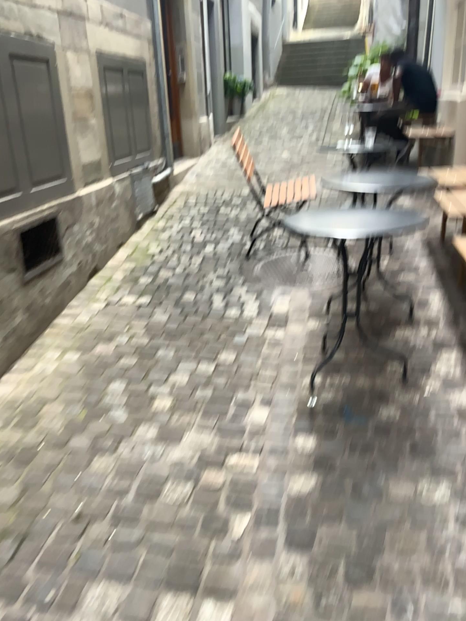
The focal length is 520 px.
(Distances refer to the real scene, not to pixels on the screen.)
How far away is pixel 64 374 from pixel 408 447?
163 centimetres

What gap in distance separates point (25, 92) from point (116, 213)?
1442 mm

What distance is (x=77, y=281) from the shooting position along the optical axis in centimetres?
338

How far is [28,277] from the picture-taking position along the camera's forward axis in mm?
2766

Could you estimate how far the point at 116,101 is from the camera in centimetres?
403

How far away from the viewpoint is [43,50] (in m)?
2.87

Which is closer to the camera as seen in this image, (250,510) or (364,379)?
(250,510)

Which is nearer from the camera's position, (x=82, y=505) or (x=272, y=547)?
(x=272, y=547)

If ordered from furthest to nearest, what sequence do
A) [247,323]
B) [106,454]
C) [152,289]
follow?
1. [152,289]
2. [247,323]
3. [106,454]

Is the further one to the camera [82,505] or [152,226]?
[152,226]

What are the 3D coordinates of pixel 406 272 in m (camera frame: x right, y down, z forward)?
(1.17, -0.26, 3.55)

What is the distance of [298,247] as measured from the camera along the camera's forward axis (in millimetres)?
4218

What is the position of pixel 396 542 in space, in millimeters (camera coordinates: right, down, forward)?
(518, 735, 1666)

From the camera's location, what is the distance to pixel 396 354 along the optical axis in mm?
2650

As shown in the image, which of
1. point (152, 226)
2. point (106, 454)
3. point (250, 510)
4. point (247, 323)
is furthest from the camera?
point (152, 226)

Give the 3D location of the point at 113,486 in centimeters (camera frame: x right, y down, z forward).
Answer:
(-44, 65, 194)

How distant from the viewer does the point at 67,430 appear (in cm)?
222

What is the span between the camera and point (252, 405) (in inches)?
93.8

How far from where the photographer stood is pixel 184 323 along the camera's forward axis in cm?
309

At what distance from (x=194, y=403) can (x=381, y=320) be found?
124 cm

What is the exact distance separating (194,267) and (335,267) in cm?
106

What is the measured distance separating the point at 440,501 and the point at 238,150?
268cm

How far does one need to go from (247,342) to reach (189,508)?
1.18 meters
